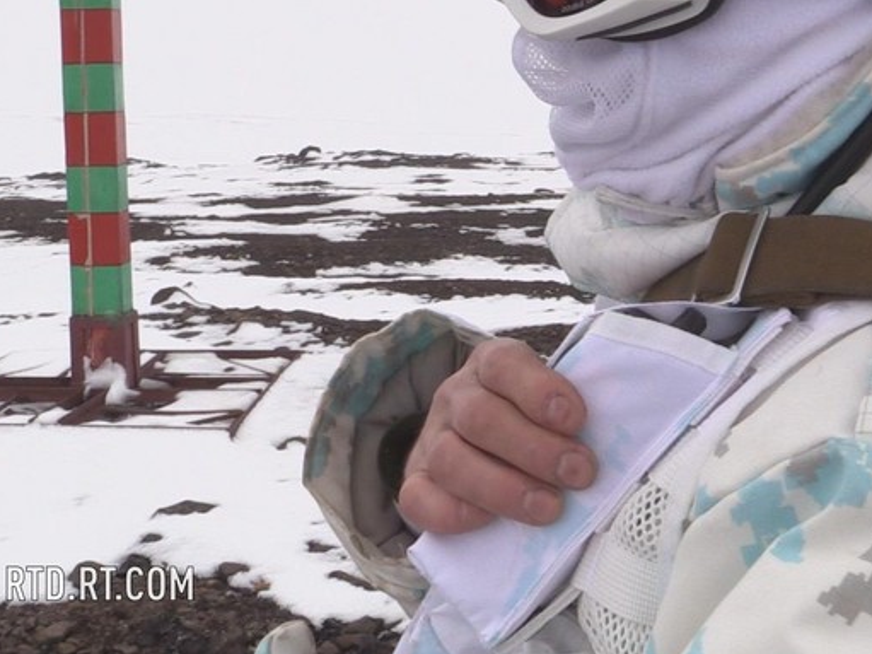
From end to end, how long is the white pouch at (623, 443)? Give it in centimeters. Digits only.
16.2

How much distance lies between the white pouch at (623, 443) and the face mask at (702, 67), point to point? Give it in centimeters. Digits only.
16.1

Estimate the distance from the camera to the white pouch at (623, 443). Give it in centimeters. Digits only.
53.7

Camera-to-face mask range? Give it in centimeters. Digits only.
57.0

